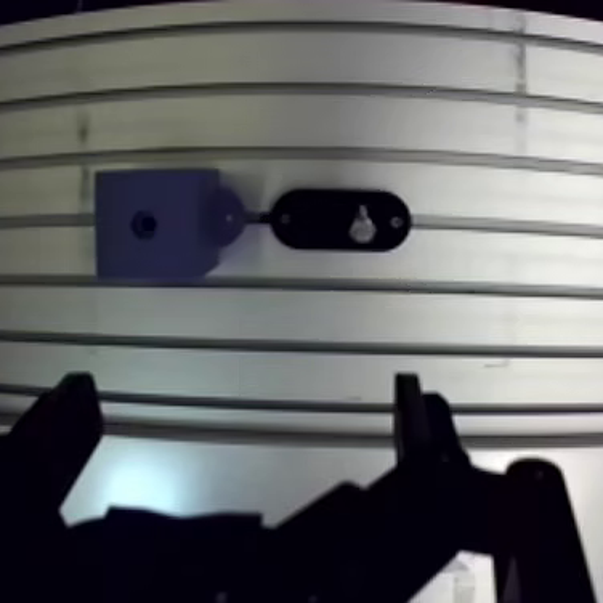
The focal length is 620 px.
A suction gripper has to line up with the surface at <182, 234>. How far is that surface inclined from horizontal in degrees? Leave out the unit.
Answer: 1
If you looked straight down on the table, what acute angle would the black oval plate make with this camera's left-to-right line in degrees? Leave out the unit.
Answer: 2
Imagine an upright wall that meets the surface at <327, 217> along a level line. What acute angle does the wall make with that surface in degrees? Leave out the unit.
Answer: 84
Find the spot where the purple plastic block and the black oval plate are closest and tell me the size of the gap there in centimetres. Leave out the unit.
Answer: 2
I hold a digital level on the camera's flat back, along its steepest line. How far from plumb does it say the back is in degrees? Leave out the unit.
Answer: 78
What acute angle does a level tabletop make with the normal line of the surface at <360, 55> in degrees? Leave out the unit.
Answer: 90
